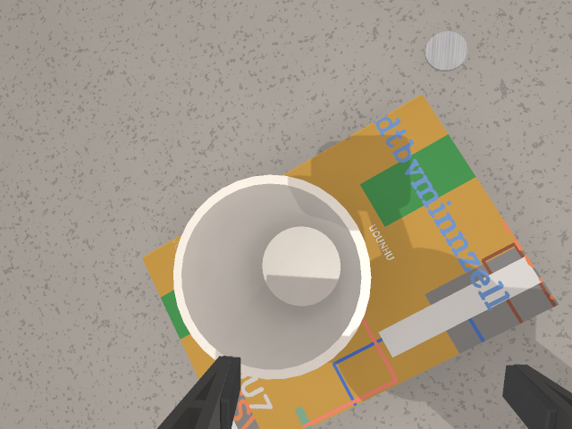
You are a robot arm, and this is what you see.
the cup near (272, 276) camera distance ... 20.8 cm
deeper of the book near (417, 268) and the spot at pixel (331, 336) ... the book near (417, 268)
larger camera distance the spot at pixel (359, 339) or the spot at pixel (349, 18) ... the spot at pixel (349, 18)
